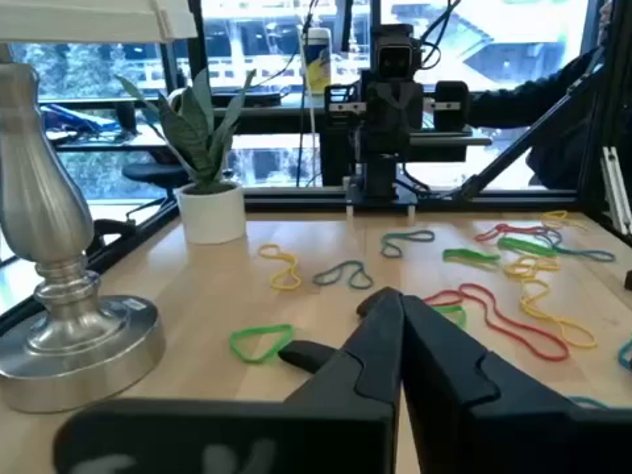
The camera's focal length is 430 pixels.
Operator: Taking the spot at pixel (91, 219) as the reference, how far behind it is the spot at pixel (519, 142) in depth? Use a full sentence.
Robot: The spot at pixel (519, 142) sits deeper in the scene than the spot at pixel (91, 219), by 345 mm.
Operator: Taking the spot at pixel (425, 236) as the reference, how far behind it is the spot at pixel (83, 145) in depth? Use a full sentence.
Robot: The spot at pixel (83, 145) sits deeper in the scene than the spot at pixel (425, 236), by 1644 mm.
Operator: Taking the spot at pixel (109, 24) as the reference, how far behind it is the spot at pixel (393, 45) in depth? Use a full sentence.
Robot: The spot at pixel (393, 45) sits deeper in the scene than the spot at pixel (109, 24), by 315 mm.
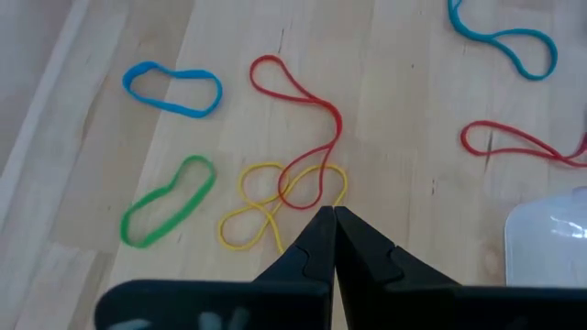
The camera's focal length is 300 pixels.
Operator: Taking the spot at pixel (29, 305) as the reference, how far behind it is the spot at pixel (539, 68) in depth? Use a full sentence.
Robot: The spot at pixel (539, 68) sits deeper in the scene than the spot at pixel (29, 305), by 42 mm.
